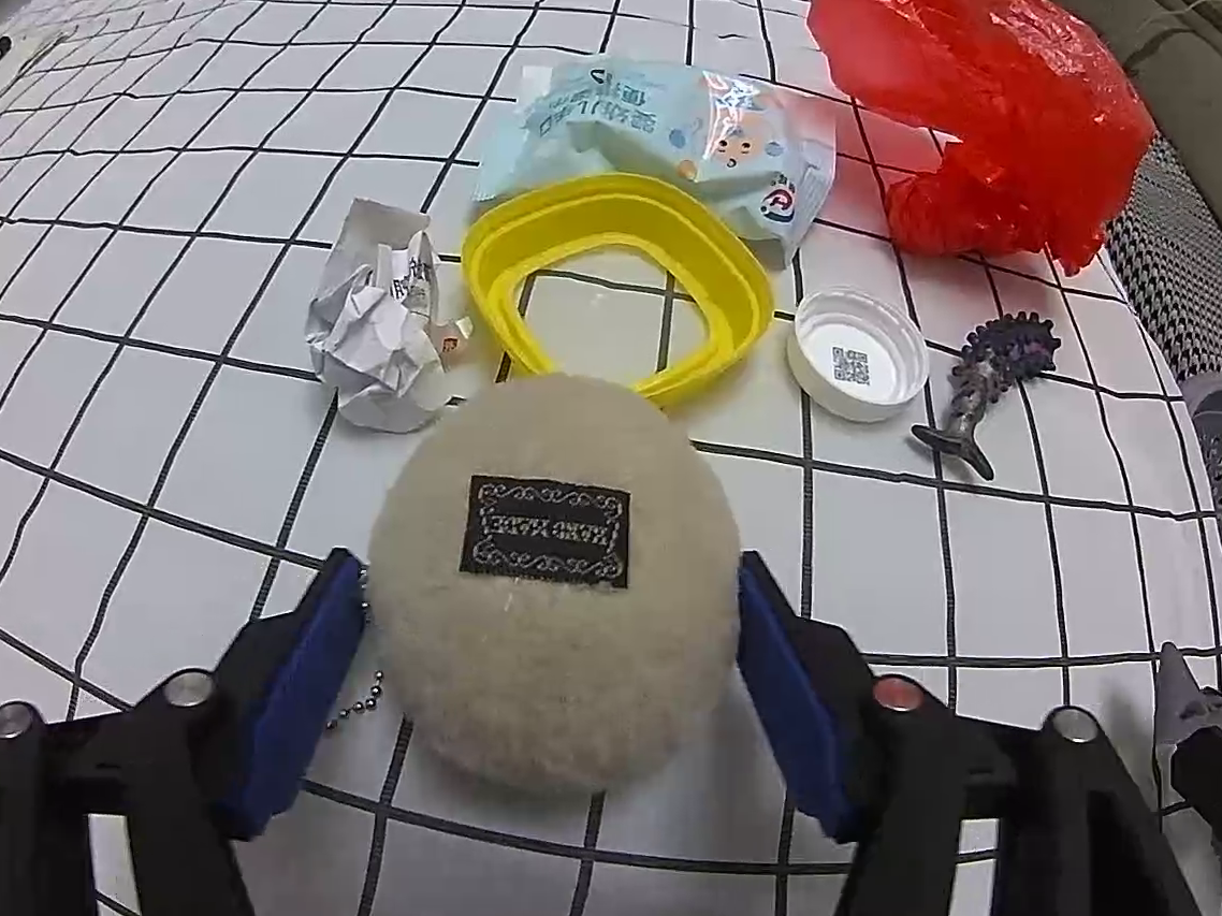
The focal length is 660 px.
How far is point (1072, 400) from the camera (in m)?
0.162
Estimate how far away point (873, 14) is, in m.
0.160
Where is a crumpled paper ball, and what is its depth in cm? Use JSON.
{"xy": [381, 335], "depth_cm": 13.6}
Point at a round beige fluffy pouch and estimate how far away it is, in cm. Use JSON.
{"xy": [555, 577], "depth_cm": 9.2}
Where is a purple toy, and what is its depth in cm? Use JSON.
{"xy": [993, 383], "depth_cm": 15.4}
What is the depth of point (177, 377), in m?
0.161
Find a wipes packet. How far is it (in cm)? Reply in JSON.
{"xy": [660, 136], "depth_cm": 17.9}
